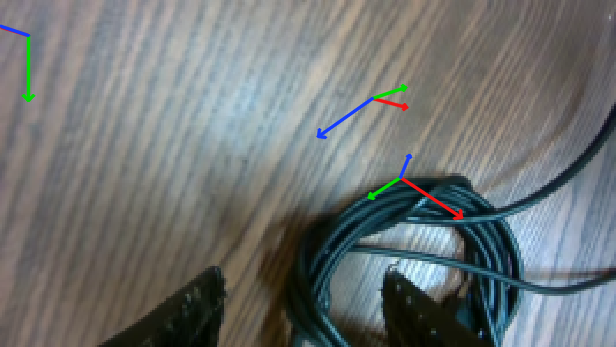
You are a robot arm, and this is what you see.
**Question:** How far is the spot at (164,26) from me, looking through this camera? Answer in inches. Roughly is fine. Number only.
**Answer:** 6

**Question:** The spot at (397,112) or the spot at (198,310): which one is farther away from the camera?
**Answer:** spot at (397,112)

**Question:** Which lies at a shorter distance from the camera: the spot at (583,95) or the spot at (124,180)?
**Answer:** spot at (124,180)

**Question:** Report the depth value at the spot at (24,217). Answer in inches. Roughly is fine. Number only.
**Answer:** 6

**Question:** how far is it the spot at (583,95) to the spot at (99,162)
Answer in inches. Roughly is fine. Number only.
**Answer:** 10

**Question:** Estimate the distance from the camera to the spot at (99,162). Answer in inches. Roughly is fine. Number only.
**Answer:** 6

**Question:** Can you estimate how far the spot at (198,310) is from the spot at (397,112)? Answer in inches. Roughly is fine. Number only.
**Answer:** 5

